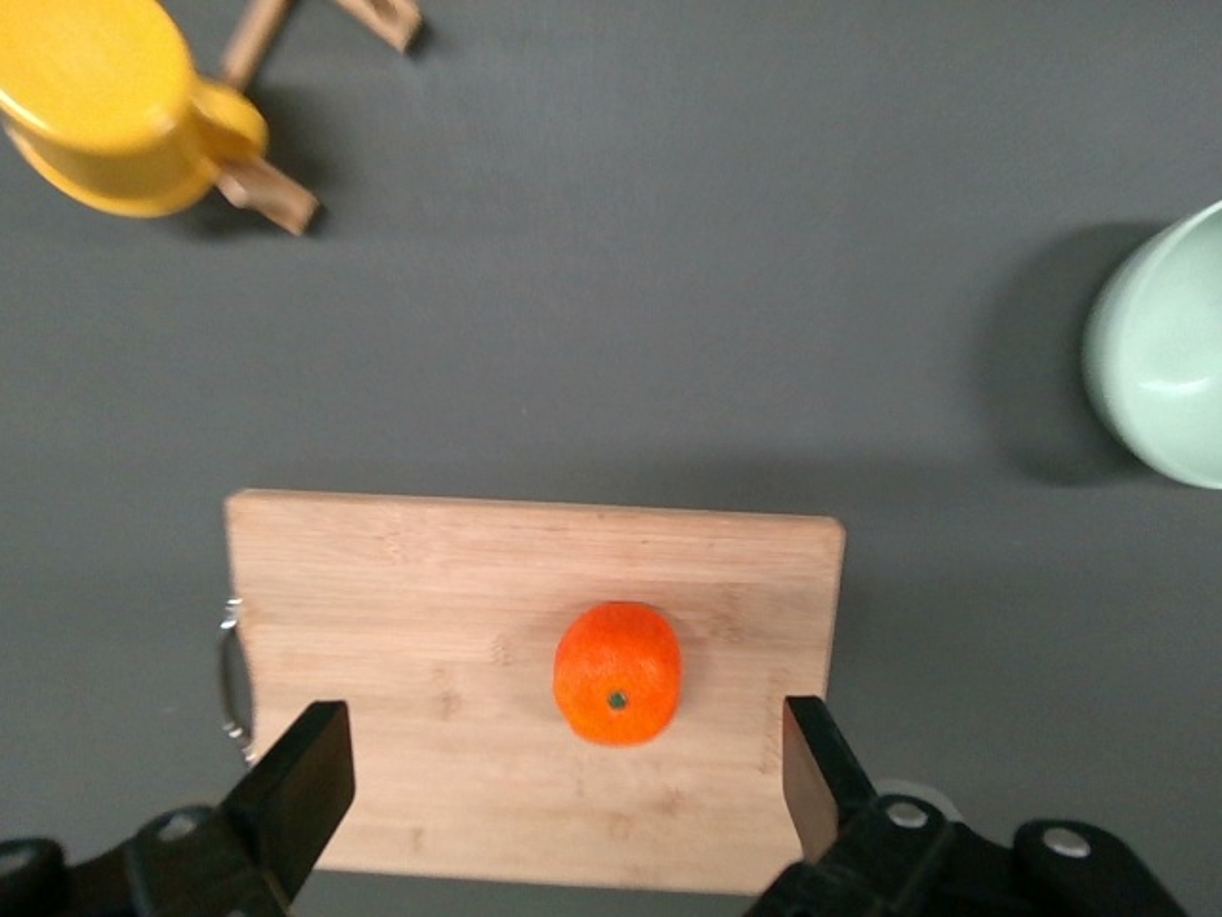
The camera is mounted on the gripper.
breadth of the orange:
64 millimetres.
